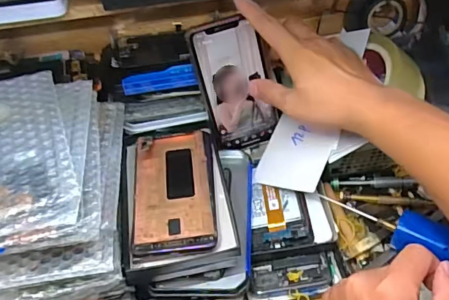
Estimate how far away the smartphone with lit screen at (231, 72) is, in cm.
50.5
